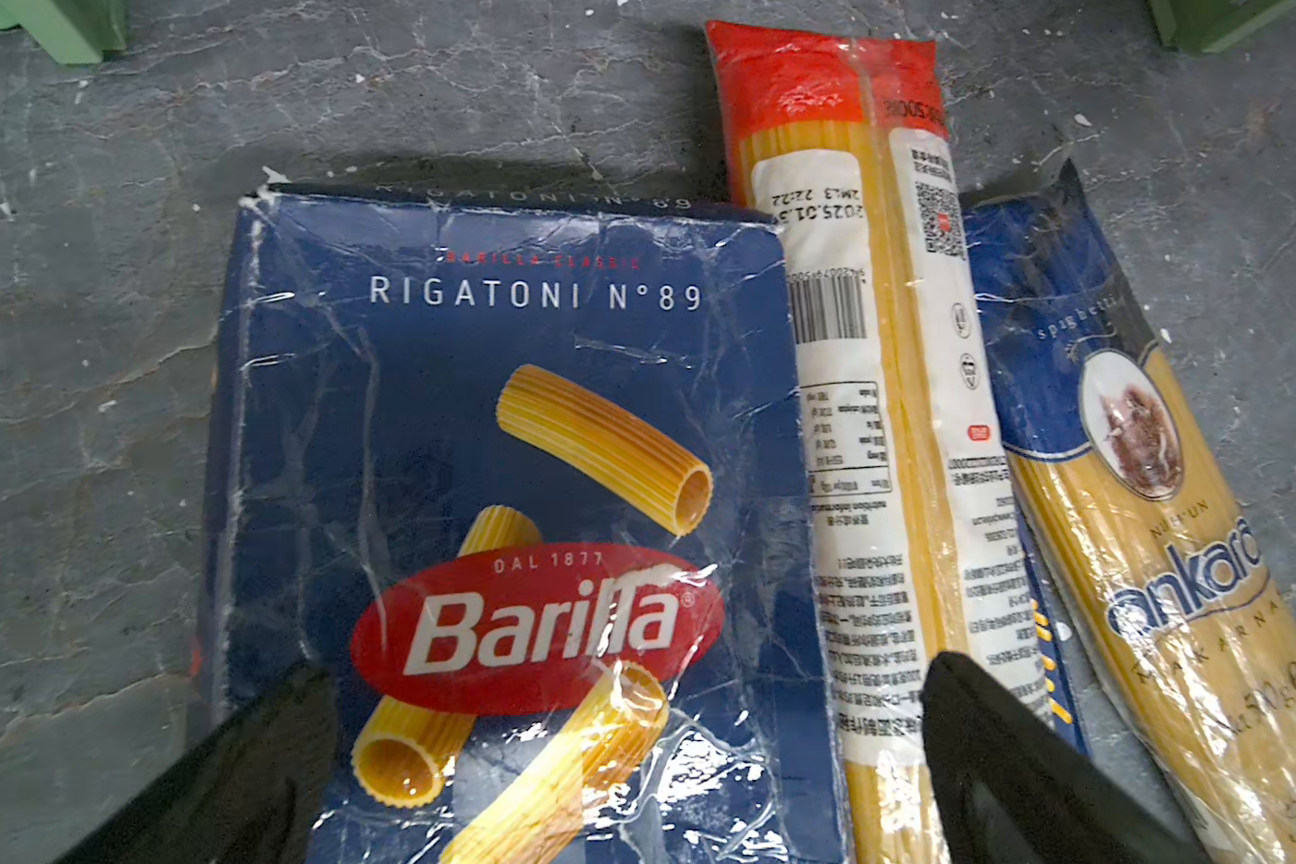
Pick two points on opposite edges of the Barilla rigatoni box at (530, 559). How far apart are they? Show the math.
Real size ≈ 13.9 cm
Edge pixels: (209, 557), (809, 561)
Size in pixels = sqrt((809 - 209)^2 + (561 - 557)^2) = 600 px
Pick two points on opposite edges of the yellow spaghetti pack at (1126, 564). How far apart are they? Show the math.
Real size ≈ 7.8 cm
Edge pixels: (1064, 595), (1240, 509)
Size in pixels = sqrt((1240 - 1064)^2 + (595 - 509)^2) = 196 px
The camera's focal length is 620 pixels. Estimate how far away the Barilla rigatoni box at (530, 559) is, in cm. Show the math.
Distance = focal length * real size / size in pixels = 620 * 13.9 / 600 = 14.4 cm
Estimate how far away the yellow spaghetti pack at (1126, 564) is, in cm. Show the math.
Distance = focal length * real size / size in pixels = 620 * 7.8 / 196 = 24.7 cm
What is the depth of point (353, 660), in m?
0.14
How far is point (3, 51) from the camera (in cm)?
20.7
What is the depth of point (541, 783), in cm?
14.4
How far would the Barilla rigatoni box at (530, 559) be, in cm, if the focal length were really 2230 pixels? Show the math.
Distance = focal length * real size / size in pixels = 2230 * 13.9 / 600 = 51.7 cm
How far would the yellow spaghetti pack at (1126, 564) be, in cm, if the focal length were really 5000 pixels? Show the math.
Distance = focal length * real size / size in pixels = 5000 * 7.8 / 196 = 199.0 cm
